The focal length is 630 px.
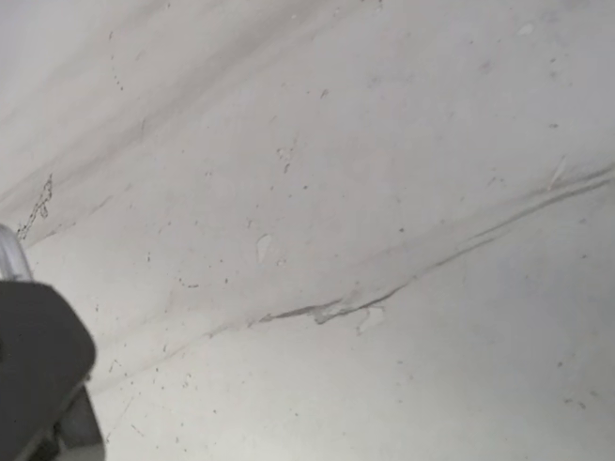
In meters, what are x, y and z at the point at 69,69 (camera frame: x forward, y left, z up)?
(0.386, 0.146, 0.095)

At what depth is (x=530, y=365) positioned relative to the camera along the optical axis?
8.31 inches

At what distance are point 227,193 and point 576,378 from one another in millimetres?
147

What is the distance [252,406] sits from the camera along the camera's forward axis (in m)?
0.248

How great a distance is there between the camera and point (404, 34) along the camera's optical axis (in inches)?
10.69

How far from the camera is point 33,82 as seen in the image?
40.4 centimetres

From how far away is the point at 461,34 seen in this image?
25.9cm

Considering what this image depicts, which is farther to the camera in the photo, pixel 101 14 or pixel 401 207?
pixel 101 14

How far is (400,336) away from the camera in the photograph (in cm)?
23.2

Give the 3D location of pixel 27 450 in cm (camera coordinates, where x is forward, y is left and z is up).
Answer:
(7.2, 3.5, -2.6)

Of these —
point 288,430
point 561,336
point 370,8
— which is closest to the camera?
point 561,336

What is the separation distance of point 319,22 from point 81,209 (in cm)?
14.8

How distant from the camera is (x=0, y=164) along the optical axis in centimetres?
40.0

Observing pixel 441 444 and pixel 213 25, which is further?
pixel 213 25

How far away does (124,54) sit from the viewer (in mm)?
360

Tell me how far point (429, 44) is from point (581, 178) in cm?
7.2

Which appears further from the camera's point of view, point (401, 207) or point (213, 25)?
point (213, 25)

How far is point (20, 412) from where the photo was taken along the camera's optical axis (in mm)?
73

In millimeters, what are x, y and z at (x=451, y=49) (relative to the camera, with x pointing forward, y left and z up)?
(260, -44, 57)

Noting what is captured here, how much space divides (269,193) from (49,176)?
0.161 m

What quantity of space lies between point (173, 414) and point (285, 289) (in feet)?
0.228

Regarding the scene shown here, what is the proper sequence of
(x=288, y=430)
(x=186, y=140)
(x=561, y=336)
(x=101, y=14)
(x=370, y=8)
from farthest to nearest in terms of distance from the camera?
(x=101, y=14), (x=186, y=140), (x=370, y=8), (x=288, y=430), (x=561, y=336)
